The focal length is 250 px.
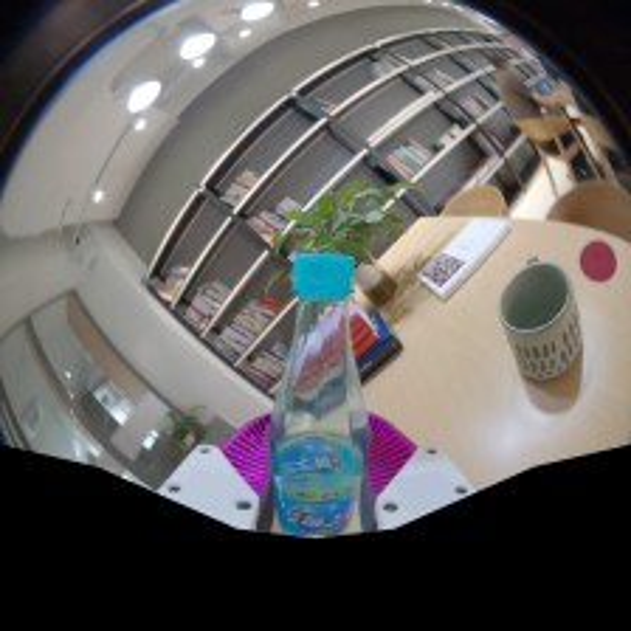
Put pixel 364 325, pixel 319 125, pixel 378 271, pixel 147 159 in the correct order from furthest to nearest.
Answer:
1. pixel 147 159
2. pixel 319 125
3. pixel 378 271
4. pixel 364 325

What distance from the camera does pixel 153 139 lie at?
5.136 ft

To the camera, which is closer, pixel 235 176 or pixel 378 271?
pixel 378 271

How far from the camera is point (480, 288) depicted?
0.380 metres

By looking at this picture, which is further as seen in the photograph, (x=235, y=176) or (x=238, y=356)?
(x=238, y=356)

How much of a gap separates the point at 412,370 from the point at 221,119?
2.560 m

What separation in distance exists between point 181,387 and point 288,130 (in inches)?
105.88

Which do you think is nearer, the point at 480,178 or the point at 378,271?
the point at 378,271

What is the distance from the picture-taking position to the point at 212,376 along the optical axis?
6.979 feet

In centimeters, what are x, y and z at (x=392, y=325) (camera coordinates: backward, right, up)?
(-57.0, 18.2, -2.5)

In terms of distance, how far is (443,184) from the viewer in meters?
1.819

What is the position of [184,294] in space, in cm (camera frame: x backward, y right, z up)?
(-215.2, -128.9, 19.9)

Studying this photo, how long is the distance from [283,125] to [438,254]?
1974mm

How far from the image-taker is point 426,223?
2.845 ft

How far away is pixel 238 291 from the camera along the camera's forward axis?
2010 mm

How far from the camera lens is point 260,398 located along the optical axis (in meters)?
2.209

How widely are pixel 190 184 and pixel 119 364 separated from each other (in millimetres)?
2120

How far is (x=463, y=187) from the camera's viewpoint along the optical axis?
62.68 inches

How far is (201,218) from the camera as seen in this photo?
1.975 metres

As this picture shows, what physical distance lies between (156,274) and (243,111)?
1.841 meters

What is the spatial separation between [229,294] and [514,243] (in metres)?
2.153

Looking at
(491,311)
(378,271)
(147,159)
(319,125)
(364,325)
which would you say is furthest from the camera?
(147,159)

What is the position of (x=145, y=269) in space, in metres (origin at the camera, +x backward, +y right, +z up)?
(-2.125, -1.834, 0.489)
